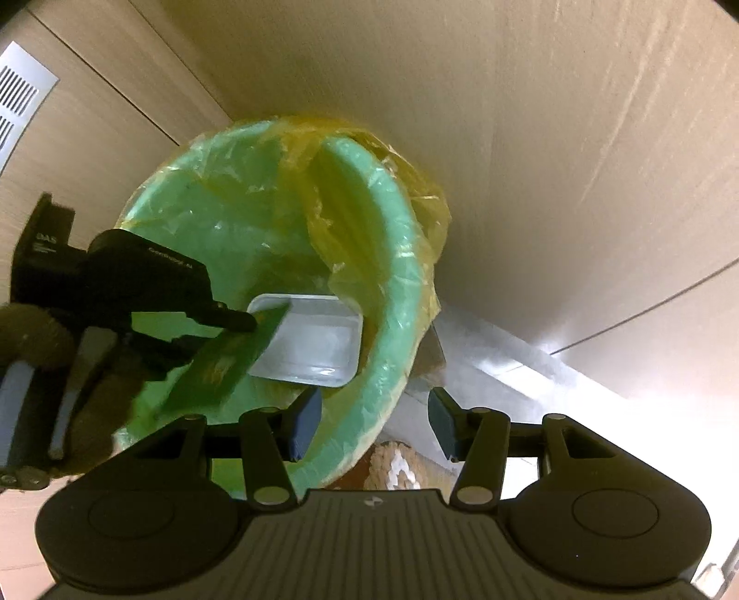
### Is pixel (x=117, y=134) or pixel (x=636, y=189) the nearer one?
pixel (x=636, y=189)

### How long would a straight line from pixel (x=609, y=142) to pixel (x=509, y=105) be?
approximately 6.9 centimeters

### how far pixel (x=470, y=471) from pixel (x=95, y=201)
approximately 49.0 centimeters

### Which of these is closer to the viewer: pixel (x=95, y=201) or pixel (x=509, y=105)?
pixel (x=509, y=105)

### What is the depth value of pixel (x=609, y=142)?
approximately 15.2 centimeters

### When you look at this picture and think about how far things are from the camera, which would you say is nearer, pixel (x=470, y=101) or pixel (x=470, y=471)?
pixel (x=470, y=471)

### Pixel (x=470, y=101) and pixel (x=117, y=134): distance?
approximately 40.2 centimeters

